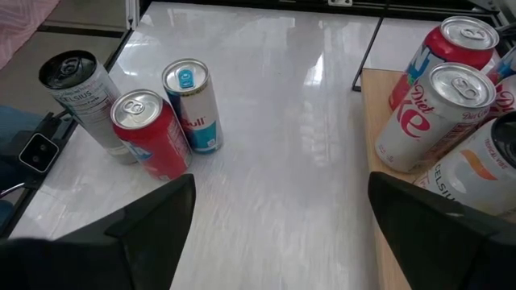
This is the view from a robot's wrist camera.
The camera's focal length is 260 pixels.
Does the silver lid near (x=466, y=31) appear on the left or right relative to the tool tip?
right

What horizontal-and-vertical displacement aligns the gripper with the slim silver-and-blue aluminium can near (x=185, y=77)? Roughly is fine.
left: 3 inches, up: 1 inch

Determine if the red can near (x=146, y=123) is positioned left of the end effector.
yes

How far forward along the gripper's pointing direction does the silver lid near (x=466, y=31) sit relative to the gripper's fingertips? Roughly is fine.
about 8 inches

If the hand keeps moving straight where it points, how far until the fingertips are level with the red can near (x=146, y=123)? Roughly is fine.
about 6 inches

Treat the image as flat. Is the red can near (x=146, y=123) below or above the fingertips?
above

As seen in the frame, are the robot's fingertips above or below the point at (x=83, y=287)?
above

